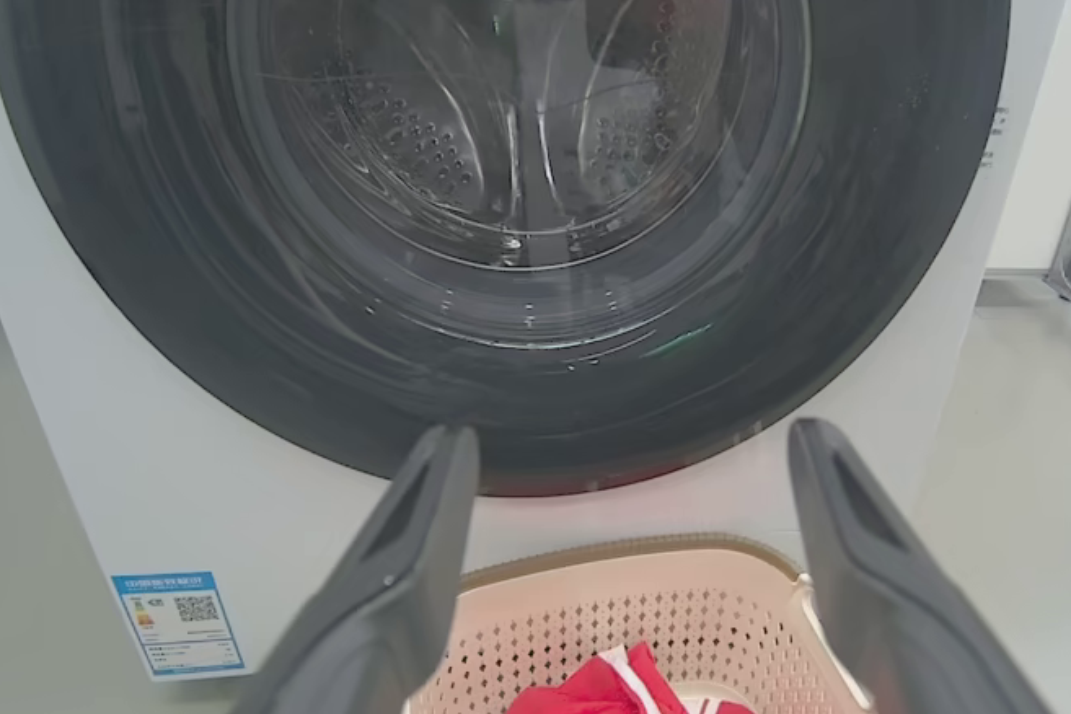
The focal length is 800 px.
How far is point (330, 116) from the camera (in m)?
0.411
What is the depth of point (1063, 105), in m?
1.053
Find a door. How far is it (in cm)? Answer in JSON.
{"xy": [496, 59], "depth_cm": 42.0}
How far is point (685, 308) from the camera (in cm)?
44.5
